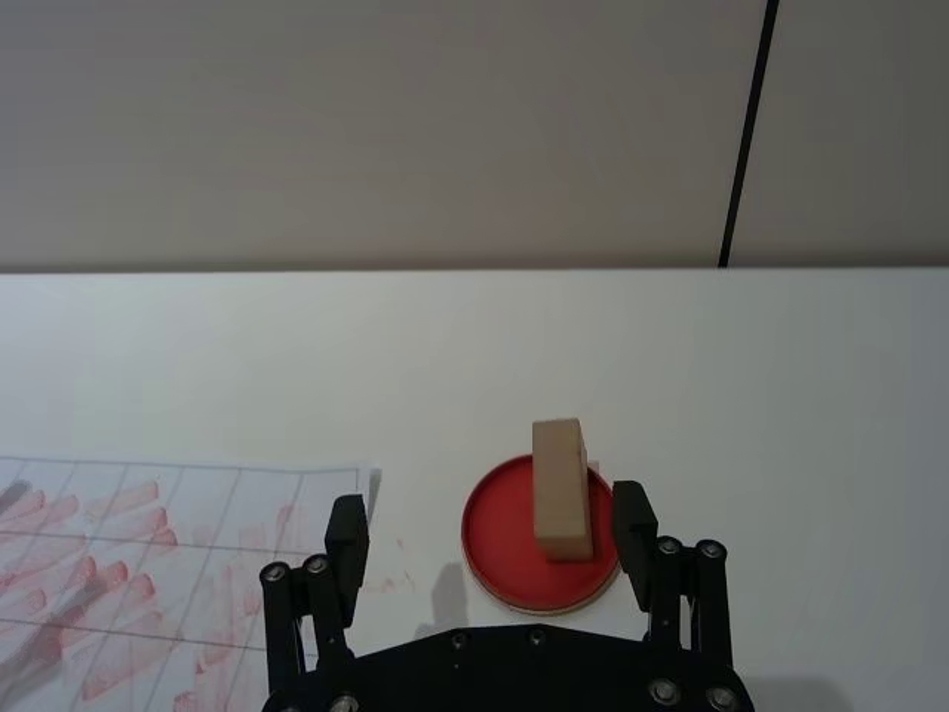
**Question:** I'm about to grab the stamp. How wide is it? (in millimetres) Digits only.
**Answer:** 22

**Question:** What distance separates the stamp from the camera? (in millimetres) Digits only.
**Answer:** 232

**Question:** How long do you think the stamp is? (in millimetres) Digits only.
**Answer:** 58

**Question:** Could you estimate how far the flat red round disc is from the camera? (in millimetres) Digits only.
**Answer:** 255

